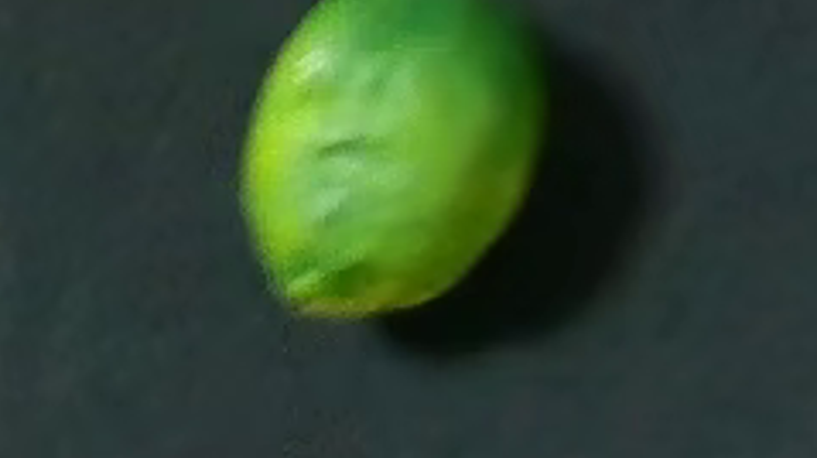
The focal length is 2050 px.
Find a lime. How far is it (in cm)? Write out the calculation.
Location: (394, 135)
Endpoints: (253, 110), (529, 179)
Apparent size = √((529 − 253)² + (179 − 110)²) = 284 px
Actual size ≈ 6.5 cm
Distance = focal length × actual size / apparent size = 2050 × 6.5 / 284 = 46.9 cm
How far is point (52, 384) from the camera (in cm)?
51.0
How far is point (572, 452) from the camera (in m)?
0.473
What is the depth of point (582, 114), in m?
0.506
